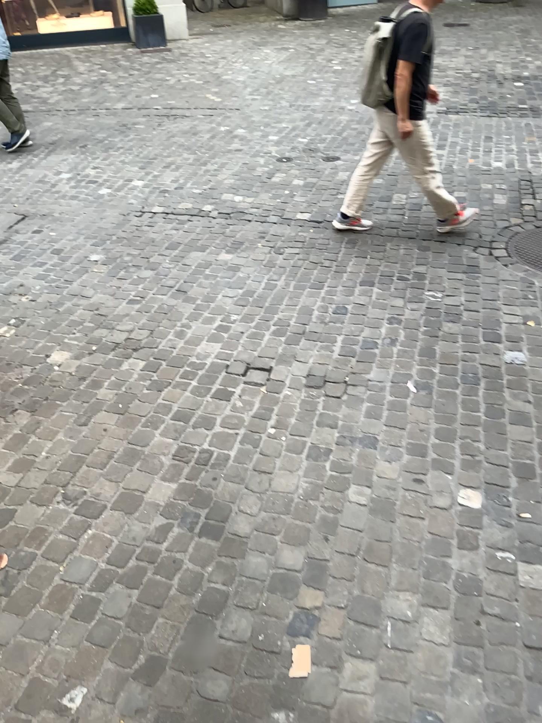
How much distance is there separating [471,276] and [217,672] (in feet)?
9.22

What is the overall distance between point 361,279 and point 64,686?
2715mm

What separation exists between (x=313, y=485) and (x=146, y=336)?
1.38 meters

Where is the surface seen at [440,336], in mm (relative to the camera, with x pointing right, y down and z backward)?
(901, -93, -3156)

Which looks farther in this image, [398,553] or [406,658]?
[398,553]

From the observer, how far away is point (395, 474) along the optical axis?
237cm

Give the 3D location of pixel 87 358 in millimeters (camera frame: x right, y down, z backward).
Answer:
(-940, 26, -3082)

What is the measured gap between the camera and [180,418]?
8.82ft

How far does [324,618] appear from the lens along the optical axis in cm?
186

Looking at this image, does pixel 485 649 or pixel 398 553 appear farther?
pixel 398 553

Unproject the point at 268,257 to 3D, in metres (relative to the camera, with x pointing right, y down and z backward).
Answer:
(-0.01, -0.65, -4.03)

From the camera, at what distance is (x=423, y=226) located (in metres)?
4.40

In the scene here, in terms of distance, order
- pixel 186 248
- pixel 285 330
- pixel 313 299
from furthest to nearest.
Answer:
pixel 186 248 → pixel 313 299 → pixel 285 330

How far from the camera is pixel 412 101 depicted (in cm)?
362

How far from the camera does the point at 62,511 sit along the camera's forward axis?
226 cm

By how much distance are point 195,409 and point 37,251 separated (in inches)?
87.1

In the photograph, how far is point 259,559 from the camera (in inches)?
81.0

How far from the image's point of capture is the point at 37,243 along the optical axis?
4.36 m

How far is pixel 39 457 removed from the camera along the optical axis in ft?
8.20

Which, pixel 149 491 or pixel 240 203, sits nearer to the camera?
pixel 149 491

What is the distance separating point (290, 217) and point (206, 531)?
2.98m

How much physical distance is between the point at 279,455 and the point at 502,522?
2.90 feet

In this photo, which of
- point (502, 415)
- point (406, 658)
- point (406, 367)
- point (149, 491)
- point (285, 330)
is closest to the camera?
point (406, 658)
